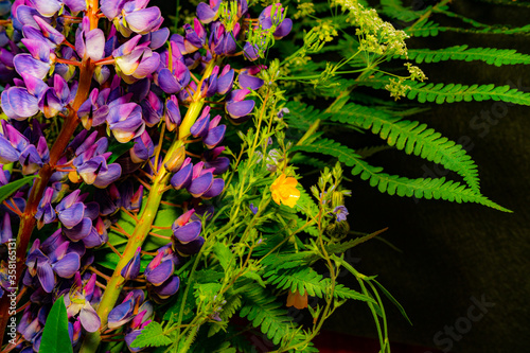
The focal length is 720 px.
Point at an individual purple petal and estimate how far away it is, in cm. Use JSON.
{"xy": [31, 66], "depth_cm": 30.5}
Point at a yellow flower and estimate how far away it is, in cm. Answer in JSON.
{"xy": [285, 191], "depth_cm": 31.8}
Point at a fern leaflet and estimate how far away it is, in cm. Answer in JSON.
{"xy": [400, 181], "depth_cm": 37.6}
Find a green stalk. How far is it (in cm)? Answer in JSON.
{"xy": [139, 231], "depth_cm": 33.5}
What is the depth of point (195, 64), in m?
0.364
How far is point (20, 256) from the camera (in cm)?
31.3
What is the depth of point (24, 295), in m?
0.341
